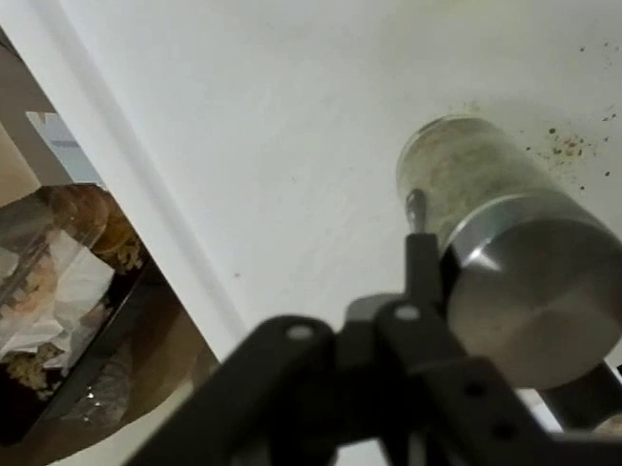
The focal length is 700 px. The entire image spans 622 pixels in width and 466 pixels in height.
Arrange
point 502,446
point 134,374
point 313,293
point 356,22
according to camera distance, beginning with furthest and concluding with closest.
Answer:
point 134,374 → point 313,293 → point 356,22 → point 502,446

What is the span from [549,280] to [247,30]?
165 millimetres

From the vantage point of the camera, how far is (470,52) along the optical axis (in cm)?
29.6

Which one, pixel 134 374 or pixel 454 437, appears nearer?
pixel 454 437

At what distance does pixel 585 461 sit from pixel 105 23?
0.23 metres

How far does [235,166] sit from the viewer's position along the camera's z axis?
303 mm

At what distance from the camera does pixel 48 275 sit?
1.823ft

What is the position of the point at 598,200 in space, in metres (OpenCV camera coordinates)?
(0.157, -0.018, 0.366)

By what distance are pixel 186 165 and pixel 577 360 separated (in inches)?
7.44

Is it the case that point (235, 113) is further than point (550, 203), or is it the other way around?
point (235, 113)

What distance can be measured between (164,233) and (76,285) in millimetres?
265

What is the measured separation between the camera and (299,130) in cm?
29.9

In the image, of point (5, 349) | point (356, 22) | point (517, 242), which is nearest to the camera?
point (517, 242)

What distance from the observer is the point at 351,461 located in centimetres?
44.8

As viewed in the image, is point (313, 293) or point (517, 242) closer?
point (517, 242)

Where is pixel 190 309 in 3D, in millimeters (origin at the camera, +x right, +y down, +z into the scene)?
(-56, 36, 343)

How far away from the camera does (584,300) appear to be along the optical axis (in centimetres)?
15.3

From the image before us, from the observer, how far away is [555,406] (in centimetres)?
34.5

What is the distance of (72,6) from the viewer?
253 mm

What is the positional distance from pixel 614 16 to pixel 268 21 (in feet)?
0.52

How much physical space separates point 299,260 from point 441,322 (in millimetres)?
221

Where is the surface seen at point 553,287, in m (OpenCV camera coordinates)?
(0.055, 0.012, 0.153)

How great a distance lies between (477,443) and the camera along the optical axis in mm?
84
